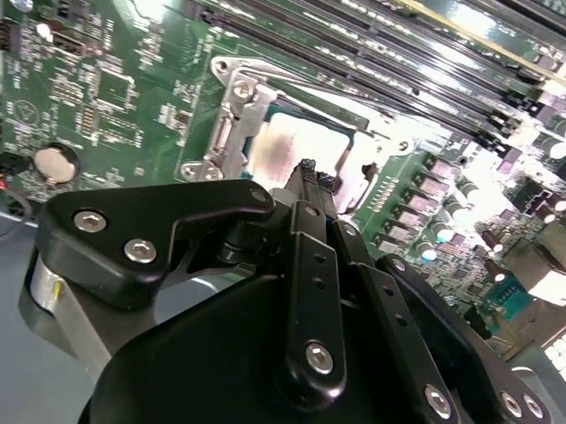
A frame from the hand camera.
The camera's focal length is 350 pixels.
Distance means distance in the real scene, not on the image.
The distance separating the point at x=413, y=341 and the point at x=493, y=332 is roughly 6.6 inches.
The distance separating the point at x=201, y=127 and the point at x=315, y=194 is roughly 2.9 inches.
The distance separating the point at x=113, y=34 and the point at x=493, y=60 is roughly 6.5 inches.
